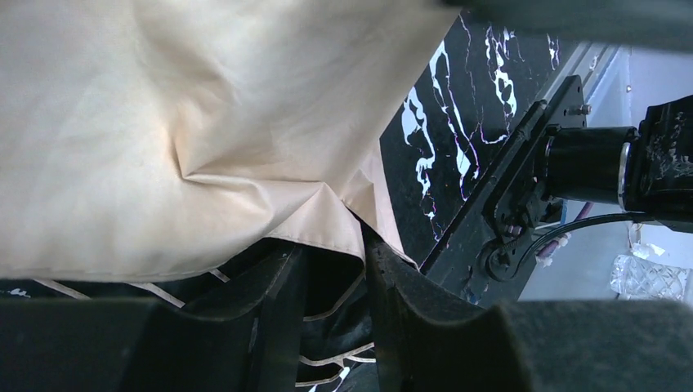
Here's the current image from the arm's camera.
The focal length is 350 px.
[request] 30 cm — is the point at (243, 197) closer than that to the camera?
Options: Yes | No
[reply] Yes
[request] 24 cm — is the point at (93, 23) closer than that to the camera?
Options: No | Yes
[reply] Yes
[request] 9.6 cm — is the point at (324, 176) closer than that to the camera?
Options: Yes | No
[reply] No
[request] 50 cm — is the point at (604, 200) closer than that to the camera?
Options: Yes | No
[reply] Yes
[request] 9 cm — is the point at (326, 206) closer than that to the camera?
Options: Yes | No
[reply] No
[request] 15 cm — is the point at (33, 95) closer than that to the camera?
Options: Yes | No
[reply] Yes
